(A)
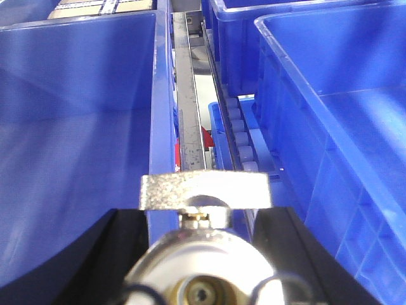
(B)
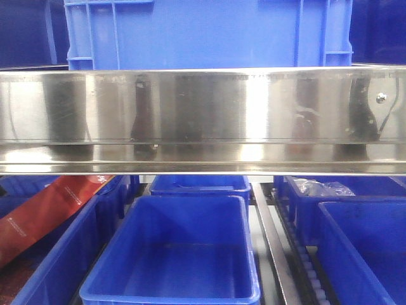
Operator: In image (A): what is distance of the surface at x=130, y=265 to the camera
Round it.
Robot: 3in
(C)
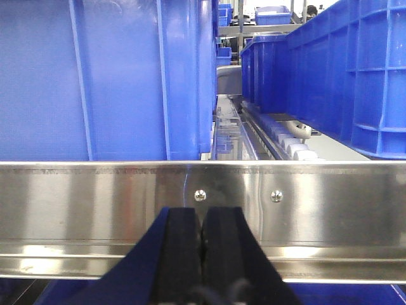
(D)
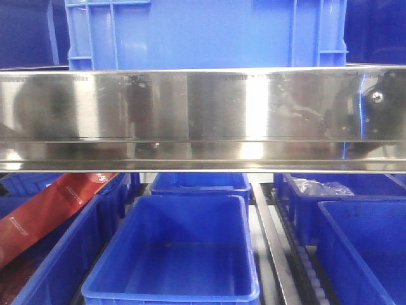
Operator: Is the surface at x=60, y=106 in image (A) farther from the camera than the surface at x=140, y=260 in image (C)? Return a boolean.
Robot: True
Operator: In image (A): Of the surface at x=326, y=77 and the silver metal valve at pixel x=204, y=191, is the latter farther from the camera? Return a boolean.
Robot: False
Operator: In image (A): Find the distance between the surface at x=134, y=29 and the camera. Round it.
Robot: 19in
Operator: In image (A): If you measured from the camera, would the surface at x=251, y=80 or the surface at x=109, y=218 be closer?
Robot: The surface at x=109, y=218
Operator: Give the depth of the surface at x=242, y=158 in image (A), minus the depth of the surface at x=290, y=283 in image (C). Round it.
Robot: 9in
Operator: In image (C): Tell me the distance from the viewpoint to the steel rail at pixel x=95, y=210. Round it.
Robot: 10in
